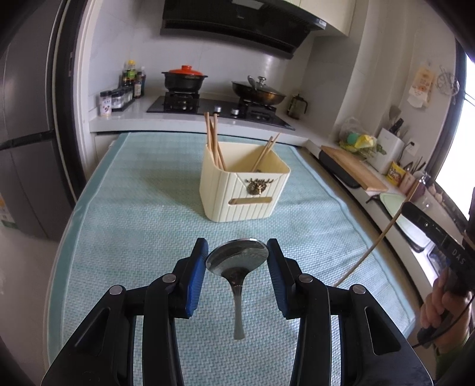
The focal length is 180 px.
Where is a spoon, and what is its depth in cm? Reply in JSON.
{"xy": [236, 257], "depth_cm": 10.7}
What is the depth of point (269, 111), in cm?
95.1
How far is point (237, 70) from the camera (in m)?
1.036
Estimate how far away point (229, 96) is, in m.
1.154
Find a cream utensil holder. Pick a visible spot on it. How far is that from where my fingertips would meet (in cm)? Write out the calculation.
Where the fingertips would meet: at (235, 244), depth ≈ 13.1 cm
Cream utensil holder: at (234, 194), depth ≈ 33.8 cm
Forward = object depth − fingertip depth = 33.8 − 13.1 = 20.7 cm
Right of the fingertips ≈ -0.2 cm
Down from the fingertips ≈ -3.8 cm
Distance = √(forward² + right² + down²) = √(20.7² + (-0.2)² + (-3.8)²) = 21.0 cm
